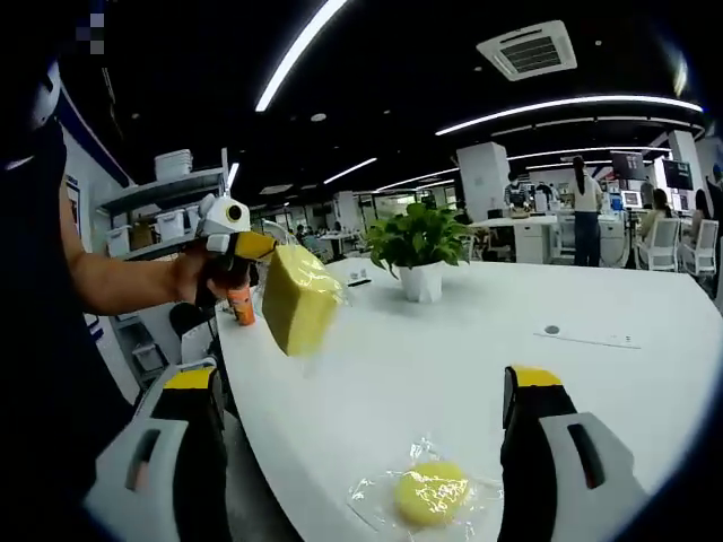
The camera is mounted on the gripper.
depth at the spot at column 489, row 245 - 369.6 cm.
the white counter near column 475, row 360 distance to camera - 41.2 cm.
the wrapped yellow rectangular silicone block near column 298, row 298 depth value - 18.5 cm.
depth of the spot at column 269, row 96 - 202.7 cm.
distance camera to the spot at column 438, row 403 - 32.9 cm.
point-to-point distance the spot at column 415, row 330–the white counter near column 475, row 360 - 20.7 cm.
depth of the spot at column 415, row 330 - 59.9 cm.
camera range to the spot at column 520, row 218 - 303.8 cm.
